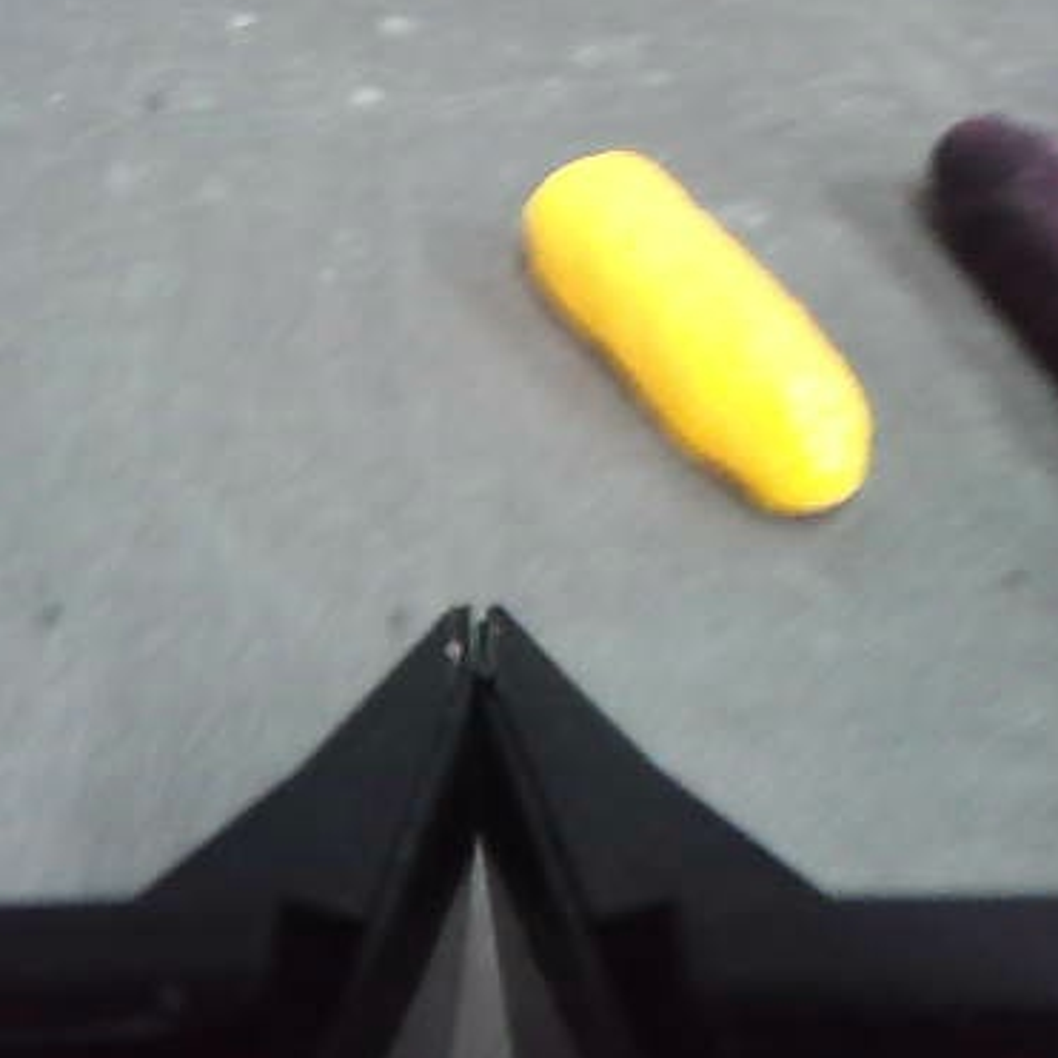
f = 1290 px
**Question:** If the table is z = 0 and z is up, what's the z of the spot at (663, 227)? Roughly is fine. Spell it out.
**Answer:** four centimetres

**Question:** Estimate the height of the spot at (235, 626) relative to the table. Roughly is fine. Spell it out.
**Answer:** zero centimetres

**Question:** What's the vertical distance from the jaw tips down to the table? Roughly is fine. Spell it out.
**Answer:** eleven centimetres

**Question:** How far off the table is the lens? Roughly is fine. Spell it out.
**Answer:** twenty-one centimetres

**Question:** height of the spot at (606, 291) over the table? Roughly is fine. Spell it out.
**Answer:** two centimetres

